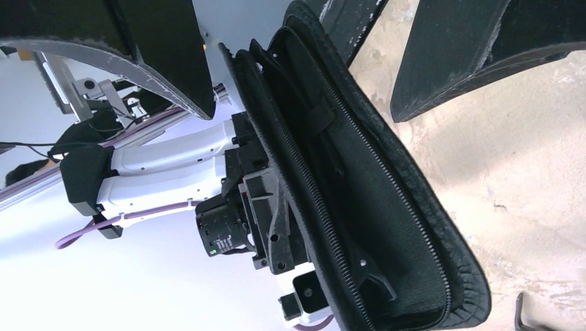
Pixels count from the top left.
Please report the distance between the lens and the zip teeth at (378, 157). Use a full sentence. The z-distance from the camera to the zip teeth at (378, 157) is 136 mm.
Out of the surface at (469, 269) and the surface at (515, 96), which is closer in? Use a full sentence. Looking at the surface at (469, 269) and the surface at (515, 96), what sits nearer the lens is the surface at (469, 269).
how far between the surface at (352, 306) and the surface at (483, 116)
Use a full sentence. The distance from the surface at (352, 306) to the surface at (483, 116) is 267 mm.
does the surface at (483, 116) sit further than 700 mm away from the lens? no
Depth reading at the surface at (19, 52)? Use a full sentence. The distance from the camera to the surface at (19, 52) is 2414 mm.
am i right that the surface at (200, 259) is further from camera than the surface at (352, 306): yes
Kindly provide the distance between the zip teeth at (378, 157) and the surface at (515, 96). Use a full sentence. The distance separating the zip teeth at (378, 157) and the surface at (515, 96) is roughly 221 mm.
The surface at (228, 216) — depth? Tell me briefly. The surface at (228, 216) is at a depth of 365 mm.
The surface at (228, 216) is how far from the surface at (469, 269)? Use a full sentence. A straight line from the surface at (469, 269) to the surface at (228, 216) would be 290 mm long.
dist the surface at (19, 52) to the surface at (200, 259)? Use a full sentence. The surface at (200, 259) lies at a distance from the surface at (19, 52) of about 2877 mm.
